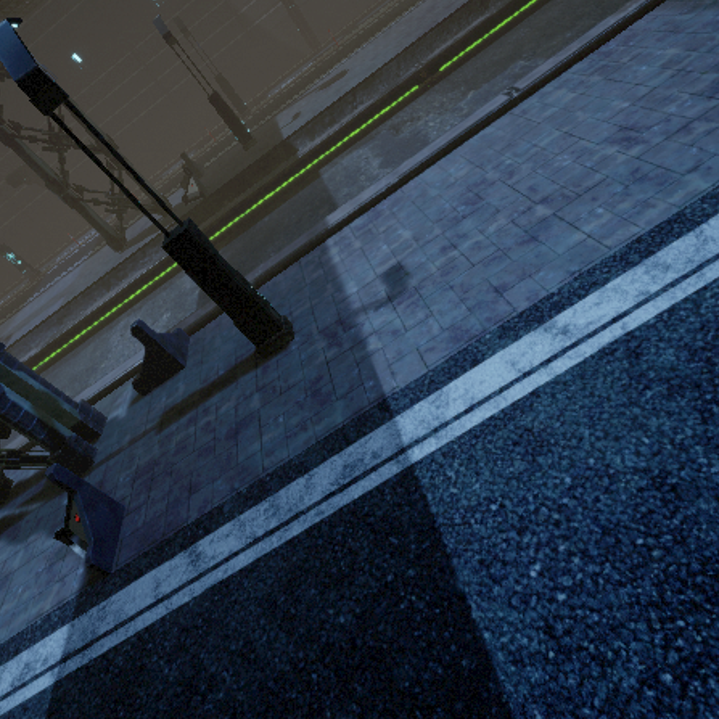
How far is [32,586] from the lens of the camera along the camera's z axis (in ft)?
26.3

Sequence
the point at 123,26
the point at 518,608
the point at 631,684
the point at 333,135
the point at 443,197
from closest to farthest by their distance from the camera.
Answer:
1. the point at 631,684
2. the point at 518,608
3. the point at 443,197
4. the point at 333,135
5. the point at 123,26

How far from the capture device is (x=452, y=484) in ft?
16.8

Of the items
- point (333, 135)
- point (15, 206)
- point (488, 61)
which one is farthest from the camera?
point (15, 206)

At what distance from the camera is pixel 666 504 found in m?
4.02

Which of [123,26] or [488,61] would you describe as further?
[123,26]

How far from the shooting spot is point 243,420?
7.78 m

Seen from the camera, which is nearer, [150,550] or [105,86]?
[150,550]

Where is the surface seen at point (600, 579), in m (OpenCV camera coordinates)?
(1.73, 1.56, 3.96)

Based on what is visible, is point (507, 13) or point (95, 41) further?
point (95, 41)

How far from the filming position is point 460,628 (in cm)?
428

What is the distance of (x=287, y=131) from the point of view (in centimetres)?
1886

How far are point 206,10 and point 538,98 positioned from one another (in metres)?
25.9

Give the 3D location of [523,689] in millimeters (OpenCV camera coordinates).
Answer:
(1110, 2219, 3821)

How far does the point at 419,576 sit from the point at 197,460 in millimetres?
4242

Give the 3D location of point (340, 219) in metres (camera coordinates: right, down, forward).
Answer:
(-0.45, -3.26, 11.57)

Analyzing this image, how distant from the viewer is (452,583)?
14.9 ft

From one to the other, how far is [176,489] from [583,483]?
18.2 feet

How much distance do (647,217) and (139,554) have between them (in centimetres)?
765

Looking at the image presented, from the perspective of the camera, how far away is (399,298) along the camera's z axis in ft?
24.9

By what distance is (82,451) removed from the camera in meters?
9.33

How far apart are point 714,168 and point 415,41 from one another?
48.5 feet

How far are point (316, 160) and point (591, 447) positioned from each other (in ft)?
50.0
